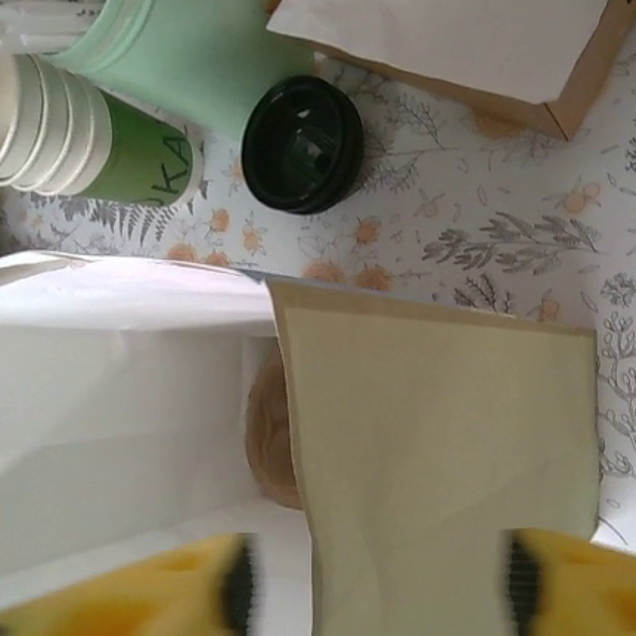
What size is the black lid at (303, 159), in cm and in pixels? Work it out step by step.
Physical size ≈ 9.1 cm
Edges: (303, 75), (303, 213)
Apparent size = 213 - 75 = 138 px
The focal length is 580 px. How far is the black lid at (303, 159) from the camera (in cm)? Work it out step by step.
Depth = focal length · physical size / apparent size = 580 · 9.1 / 138 = 38.2 cm
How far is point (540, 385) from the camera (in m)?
0.216
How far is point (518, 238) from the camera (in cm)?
34.1
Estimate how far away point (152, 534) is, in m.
0.321
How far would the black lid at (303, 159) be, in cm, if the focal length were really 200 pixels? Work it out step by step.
Depth = focal length · physical size / apparent size = 200 · 9.1 / 138 = 13.2 cm
